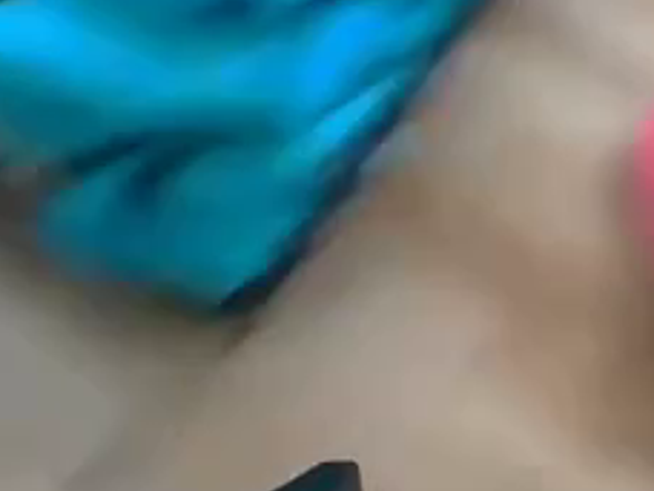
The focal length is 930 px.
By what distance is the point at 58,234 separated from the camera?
0.317 m

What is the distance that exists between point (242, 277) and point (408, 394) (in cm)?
6.8

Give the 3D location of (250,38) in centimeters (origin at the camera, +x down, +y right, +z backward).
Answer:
(-5.6, -1.8, -27.2)

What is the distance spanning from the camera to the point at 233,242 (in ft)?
0.967

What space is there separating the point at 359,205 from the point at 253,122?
0.078 metres

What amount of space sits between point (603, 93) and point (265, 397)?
0.552 feet

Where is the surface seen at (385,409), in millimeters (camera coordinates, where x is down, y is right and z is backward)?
(55, 20, -318)

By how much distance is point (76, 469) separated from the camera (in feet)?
1.052

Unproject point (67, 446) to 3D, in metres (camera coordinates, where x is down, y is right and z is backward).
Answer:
(0.065, -0.081, -0.323)

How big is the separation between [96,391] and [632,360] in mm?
181

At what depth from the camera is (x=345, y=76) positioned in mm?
267

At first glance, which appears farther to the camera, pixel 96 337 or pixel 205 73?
pixel 96 337

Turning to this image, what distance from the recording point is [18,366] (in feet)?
1.096

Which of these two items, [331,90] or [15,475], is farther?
[15,475]

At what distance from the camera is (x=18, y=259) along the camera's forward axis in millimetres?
346

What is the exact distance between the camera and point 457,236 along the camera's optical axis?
1.101ft

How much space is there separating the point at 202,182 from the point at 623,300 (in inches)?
5.84

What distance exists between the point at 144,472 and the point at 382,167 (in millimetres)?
131

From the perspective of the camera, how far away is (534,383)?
316mm

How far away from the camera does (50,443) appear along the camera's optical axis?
32.4 cm

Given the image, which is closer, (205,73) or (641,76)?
(205,73)
